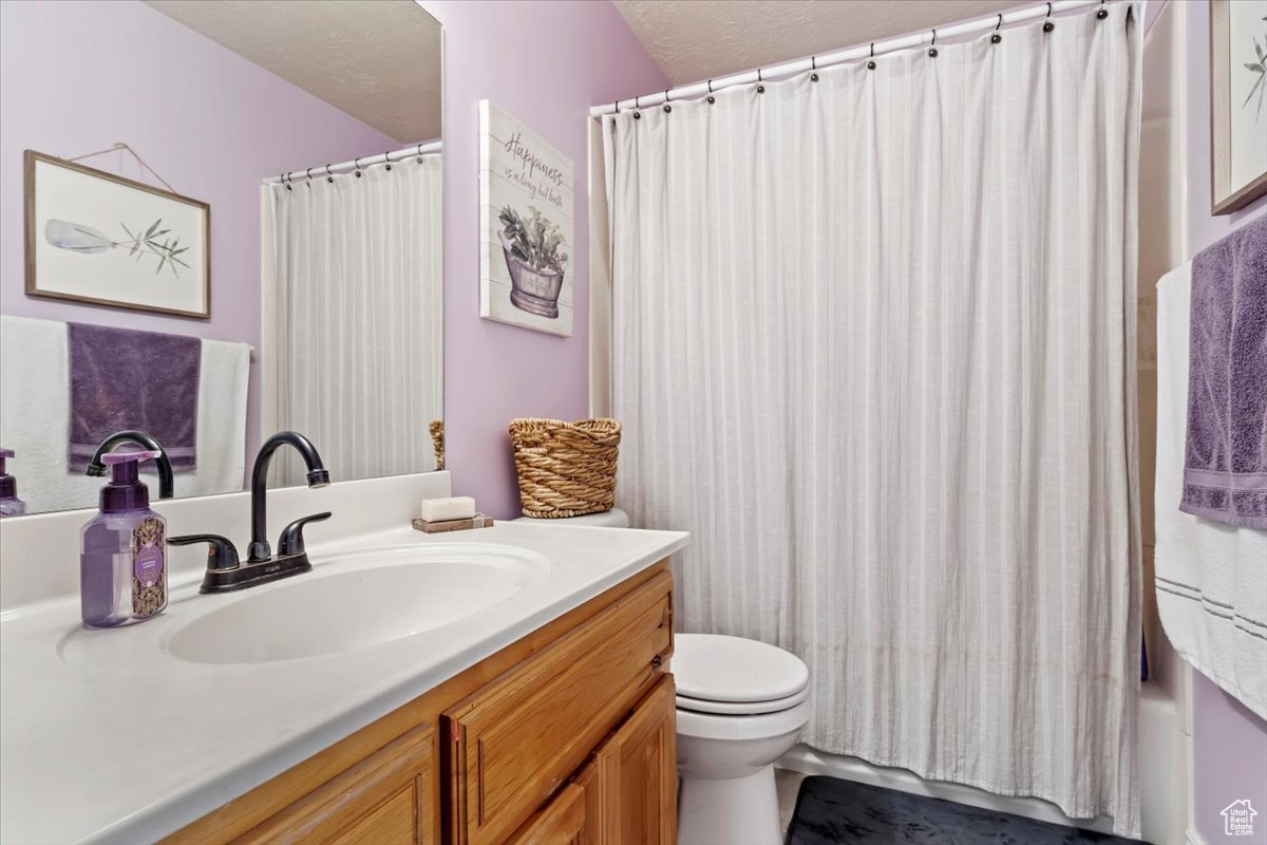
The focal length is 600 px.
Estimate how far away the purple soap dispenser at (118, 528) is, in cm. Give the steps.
Edge pixels: (123, 452), (123, 625)
Physical size ≈ 19.2 cm
Apparent size = 625 - 452 = 173 px
Depth = focal length × physical size / apparent size = 600 × 19.2 / 173 = 66.6 cm
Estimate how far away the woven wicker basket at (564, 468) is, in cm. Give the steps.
Edge pixels: (514, 468), (617, 468)
Physical size ≈ 26.4 cm
Apparent size = 617 - 514 = 103 px
Depth = focal length × physical size / apparent size = 600 × 26.4 / 103 = 153.8 cm
